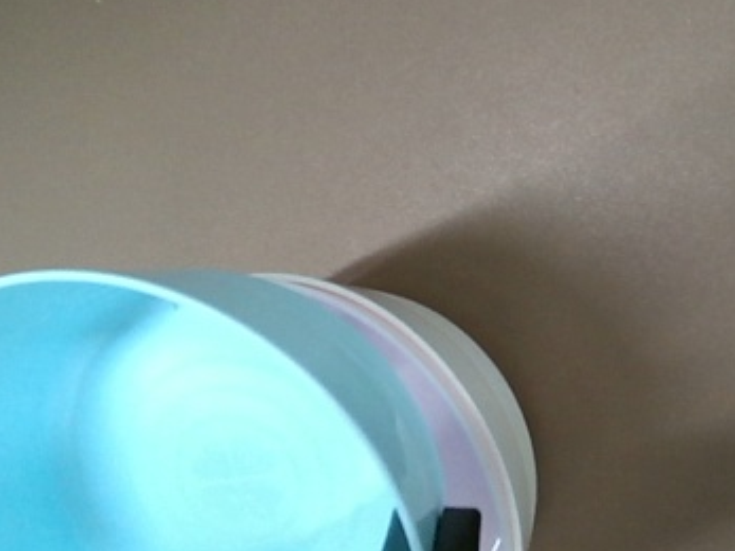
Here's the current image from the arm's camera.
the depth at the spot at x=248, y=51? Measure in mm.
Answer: 248
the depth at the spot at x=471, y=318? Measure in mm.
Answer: 221
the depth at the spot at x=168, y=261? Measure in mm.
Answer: 270
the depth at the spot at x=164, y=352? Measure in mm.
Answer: 194
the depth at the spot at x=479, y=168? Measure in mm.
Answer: 216
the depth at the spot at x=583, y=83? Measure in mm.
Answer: 199
